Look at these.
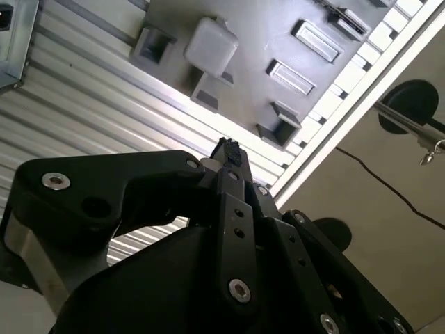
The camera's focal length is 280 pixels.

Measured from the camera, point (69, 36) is 29.6 centimeters away.
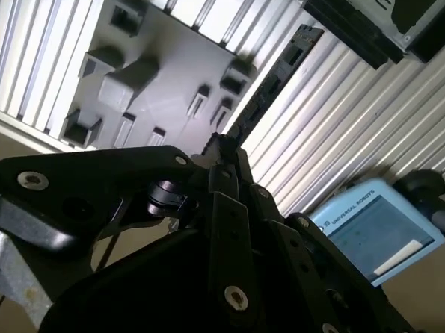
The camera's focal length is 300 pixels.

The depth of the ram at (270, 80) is 14.8 centimeters.
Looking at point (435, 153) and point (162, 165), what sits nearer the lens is point (162, 165).
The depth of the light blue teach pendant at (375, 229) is 48.4 centimeters.
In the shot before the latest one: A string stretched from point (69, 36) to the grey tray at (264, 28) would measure 21.1 centimeters.
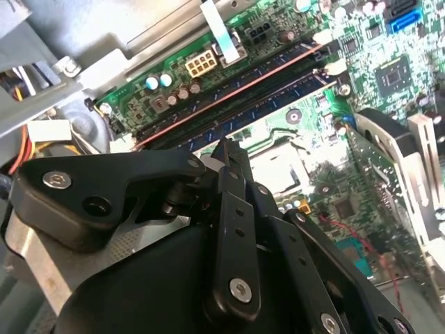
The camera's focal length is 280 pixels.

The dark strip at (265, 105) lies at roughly 17.8 centimeters from the camera.
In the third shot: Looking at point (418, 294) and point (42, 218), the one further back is point (418, 294).
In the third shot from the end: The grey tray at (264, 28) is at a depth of 29.1 centimeters.
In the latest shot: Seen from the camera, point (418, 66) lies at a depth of 18.7 centimeters.
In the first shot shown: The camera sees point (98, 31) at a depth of 29.5 centimeters.
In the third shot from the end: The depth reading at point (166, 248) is 7.3 centimeters.
